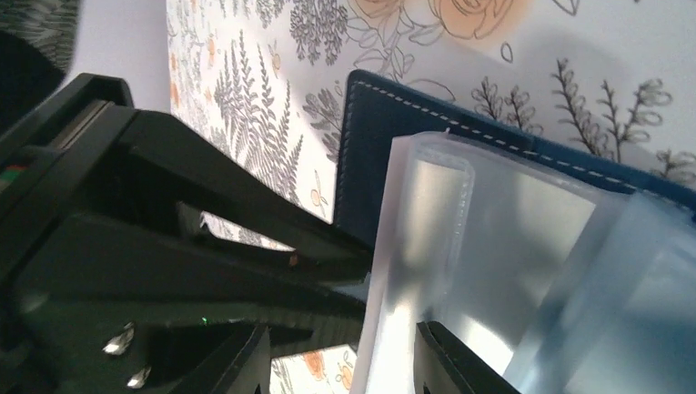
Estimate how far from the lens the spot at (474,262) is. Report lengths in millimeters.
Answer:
89 millimeters.
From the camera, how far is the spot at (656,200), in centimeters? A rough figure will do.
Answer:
7 centimeters.
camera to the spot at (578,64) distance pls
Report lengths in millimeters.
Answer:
78 millimeters.
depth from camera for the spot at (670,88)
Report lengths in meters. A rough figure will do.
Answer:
0.07 meters.
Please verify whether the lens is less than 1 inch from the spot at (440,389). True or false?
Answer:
False.
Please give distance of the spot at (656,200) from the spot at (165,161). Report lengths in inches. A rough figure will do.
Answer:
4 inches.
